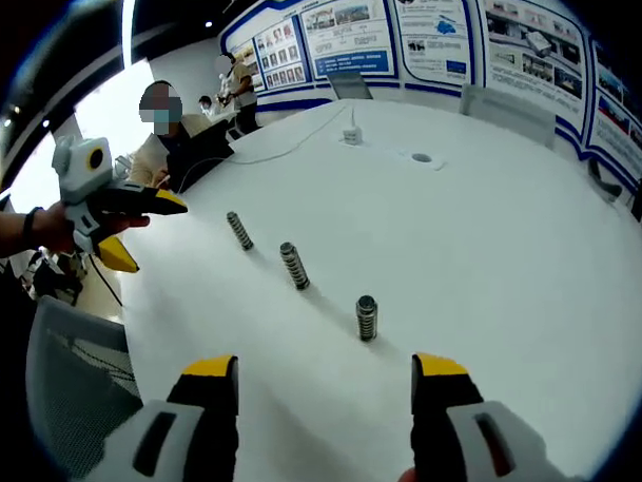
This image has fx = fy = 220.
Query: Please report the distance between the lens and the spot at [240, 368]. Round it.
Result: about 17cm
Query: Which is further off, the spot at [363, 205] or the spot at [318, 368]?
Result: the spot at [363, 205]
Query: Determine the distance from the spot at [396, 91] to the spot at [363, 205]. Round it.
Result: about 215cm
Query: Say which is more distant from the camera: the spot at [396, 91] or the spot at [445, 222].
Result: the spot at [396, 91]
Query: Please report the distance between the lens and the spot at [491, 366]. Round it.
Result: about 12cm
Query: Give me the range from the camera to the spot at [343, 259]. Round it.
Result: about 24cm
